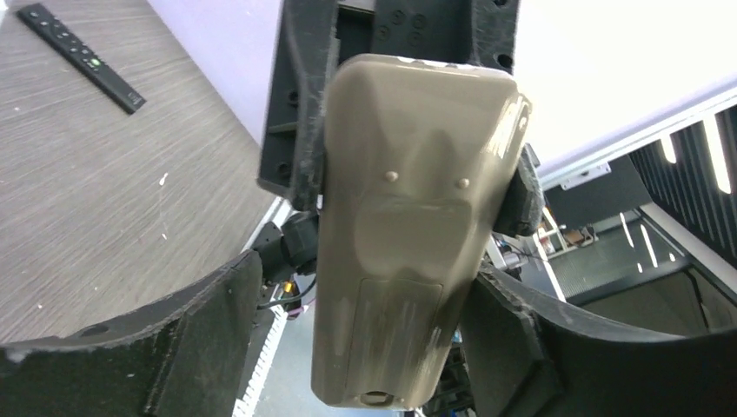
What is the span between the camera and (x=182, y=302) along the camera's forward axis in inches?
3.53

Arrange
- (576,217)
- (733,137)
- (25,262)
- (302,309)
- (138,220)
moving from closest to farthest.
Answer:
(25,262), (138,220), (302,309), (576,217), (733,137)

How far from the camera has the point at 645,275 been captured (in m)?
4.22

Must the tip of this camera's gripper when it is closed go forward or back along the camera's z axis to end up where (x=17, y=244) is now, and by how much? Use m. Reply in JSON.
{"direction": "forward", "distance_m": 0.184}

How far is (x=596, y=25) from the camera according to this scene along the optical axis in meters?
0.67

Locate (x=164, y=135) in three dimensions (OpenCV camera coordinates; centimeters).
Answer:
(-30.3, -11.1, 55.5)

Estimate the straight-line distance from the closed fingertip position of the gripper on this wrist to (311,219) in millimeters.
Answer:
401

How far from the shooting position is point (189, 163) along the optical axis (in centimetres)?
57.4

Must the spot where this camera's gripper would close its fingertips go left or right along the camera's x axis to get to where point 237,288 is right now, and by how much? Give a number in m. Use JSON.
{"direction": "left", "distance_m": 0.037}

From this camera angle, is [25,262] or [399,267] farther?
[25,262]

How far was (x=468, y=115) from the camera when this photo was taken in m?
0.08

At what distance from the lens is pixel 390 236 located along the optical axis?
0.10 m

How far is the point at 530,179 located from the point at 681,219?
5297 mm

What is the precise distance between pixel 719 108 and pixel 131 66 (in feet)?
3.36

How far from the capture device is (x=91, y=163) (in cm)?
43.0

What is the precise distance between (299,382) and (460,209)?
0.56 meters

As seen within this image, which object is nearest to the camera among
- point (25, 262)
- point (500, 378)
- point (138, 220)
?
point (500, 378)

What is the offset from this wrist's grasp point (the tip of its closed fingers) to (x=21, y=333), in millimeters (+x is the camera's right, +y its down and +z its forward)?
(-284, 84, 158)

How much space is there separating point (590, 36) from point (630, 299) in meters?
4.47

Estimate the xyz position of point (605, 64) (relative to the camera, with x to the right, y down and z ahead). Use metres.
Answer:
(0.445, -0.272, 0.698)

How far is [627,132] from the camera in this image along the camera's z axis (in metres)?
0.75

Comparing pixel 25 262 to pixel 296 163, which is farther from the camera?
pixel 25 262

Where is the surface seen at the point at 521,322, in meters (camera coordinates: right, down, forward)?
(0.034, 0.025, 0.082)

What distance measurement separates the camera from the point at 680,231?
4137 mm

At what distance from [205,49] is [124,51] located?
192 mm

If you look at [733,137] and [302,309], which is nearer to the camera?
[302,309]

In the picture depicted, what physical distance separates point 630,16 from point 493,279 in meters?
0.79
